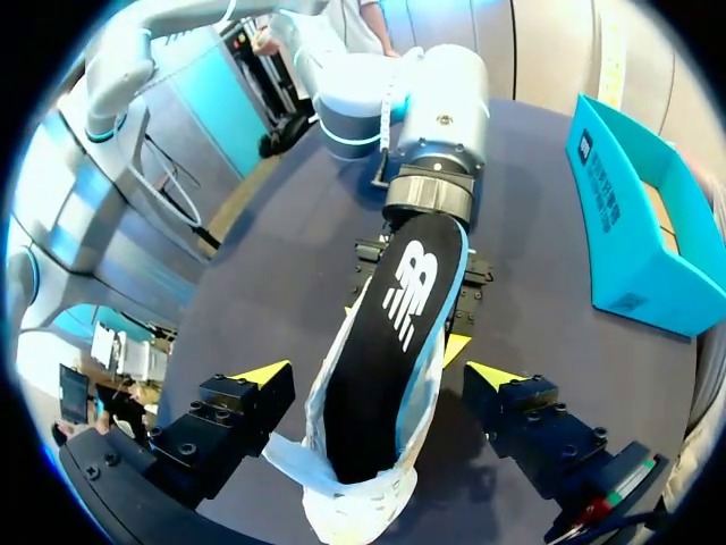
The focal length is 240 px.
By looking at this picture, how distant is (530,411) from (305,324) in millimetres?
273

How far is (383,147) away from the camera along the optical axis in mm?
233

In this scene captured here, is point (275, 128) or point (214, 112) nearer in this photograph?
point (214, 112)

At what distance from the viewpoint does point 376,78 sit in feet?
0.637

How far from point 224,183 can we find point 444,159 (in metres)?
2.413

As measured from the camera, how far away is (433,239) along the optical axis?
132mm

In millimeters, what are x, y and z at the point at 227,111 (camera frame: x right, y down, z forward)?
(-1472, -1622, 1533)

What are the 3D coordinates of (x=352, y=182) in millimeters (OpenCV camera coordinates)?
(-47, -170, 394)

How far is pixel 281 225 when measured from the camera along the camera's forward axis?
388 mm

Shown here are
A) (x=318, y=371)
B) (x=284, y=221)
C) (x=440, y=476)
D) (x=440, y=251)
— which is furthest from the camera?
(x=284, y=221)

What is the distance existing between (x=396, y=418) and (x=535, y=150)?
50.0cm

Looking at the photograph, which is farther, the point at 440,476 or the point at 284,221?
the point at 284,221

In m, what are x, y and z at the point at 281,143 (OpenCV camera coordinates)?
(-0.968, -1.347, 1.960)

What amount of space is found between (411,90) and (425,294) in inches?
9.33

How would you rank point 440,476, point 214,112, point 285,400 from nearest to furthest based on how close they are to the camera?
point 285,400, point 440,476, point 214,112

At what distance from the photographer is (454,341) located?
20.6 cm

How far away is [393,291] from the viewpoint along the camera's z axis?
0.141 m

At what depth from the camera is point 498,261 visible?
10.59 inches

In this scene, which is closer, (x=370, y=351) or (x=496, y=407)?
(x=496, y=407)

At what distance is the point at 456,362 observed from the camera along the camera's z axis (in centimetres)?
23.1

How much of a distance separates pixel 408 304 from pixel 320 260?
227mm

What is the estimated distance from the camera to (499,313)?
0.242 m

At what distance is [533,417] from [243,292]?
0.393 metres
